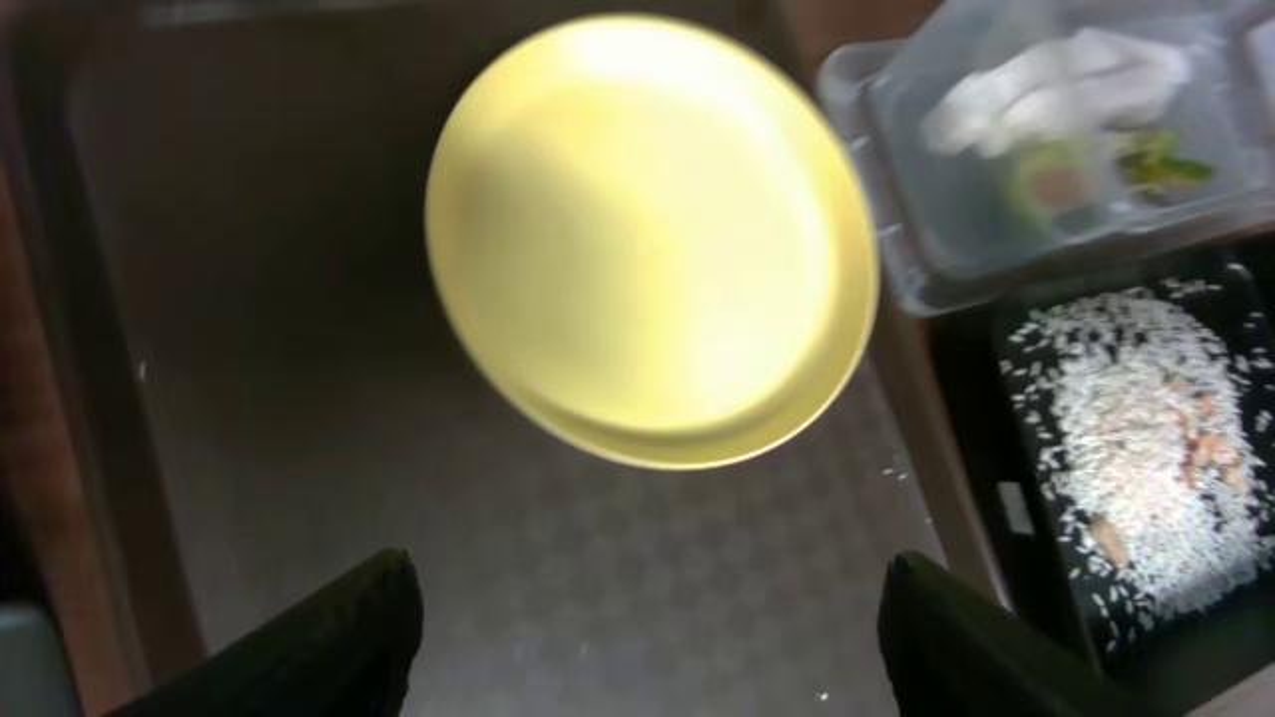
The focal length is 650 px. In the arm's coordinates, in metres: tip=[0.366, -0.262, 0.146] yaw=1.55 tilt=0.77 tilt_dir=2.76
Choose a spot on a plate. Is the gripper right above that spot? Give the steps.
Plate: pixel (652, 249)
Spot straight below the gripper: (505, 549)
Error right in the picture ≈ 0.053 m
Error up in the picture ≈ 0.120 m
Picture right, in the arm's axes = (cos(yaw), sin(yaw)) = (cos(1.55), sin(1.55)) = (0.021, 1.000)
Picture up, in the arm's axes = (-sin(yaw), cos(yaw)) = (-1.000, 0.021)
Move = error right × picture right + error up × picture up = 0.053 × (0.021, 1.000) + 0.120 × (-1.000, 0.021) = (-0.119, 0.056) m
Goal = tip + move = (0.366, -0.262) + (-0.119, 0.056) = (0.247, -0.206) m
Distance to move = √((-0.119)² + 0.056²) = 0.132 m
Lined up (within 0.02 m)? 0.132 ≥ 0.02, so no
